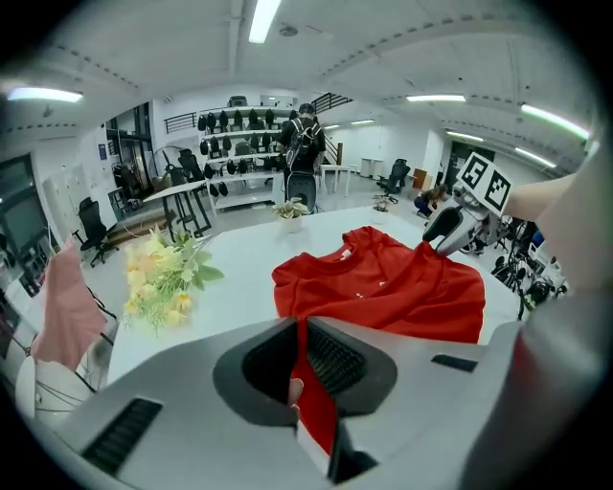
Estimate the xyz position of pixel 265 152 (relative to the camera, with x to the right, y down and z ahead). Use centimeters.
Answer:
(-71.4, -176.4, 241.8)

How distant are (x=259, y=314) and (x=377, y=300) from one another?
0.536 feet

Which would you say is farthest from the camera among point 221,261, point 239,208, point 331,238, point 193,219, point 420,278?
point 239,208

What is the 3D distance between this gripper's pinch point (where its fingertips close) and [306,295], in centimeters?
7.6

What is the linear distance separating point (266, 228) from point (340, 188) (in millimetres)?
4473

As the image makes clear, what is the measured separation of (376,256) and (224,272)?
0.30 metres

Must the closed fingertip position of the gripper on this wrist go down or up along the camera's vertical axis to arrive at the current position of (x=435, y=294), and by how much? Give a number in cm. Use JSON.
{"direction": "down", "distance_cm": 2.5}

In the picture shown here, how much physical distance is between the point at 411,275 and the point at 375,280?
6.6cm

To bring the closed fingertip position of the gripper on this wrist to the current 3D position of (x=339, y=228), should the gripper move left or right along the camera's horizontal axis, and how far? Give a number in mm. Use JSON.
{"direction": "right", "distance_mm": 94}

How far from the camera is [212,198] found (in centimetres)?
233.1

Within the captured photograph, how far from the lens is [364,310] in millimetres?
163

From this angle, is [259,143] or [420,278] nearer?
[420,278]

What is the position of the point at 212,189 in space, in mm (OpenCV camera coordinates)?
(-1637, -999, 2249)

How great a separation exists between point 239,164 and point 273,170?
67.5 cm

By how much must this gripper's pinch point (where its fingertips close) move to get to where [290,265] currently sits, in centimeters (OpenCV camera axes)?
(-2.9, -2.0, 12.7)

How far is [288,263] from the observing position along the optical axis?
24.0cm

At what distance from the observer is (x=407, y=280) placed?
208 millimetres

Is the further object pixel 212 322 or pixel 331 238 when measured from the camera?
pixel 331 238

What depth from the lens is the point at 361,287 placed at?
22.0 cm

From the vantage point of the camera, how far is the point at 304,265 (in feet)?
0.79

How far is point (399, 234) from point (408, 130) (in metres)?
5.87

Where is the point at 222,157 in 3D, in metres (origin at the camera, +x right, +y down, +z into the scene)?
(-1.432, -1.566, 2.135)

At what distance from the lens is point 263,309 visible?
197 mm

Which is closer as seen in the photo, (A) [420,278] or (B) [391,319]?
(B) [391,319]

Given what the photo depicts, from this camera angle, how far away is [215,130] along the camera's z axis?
183.2 centimetres

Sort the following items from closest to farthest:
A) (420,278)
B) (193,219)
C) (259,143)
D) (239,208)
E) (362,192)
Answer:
(420,278) → (193,219) → (259,143) → (239,208) → (362,192)

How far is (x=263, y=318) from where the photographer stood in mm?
186
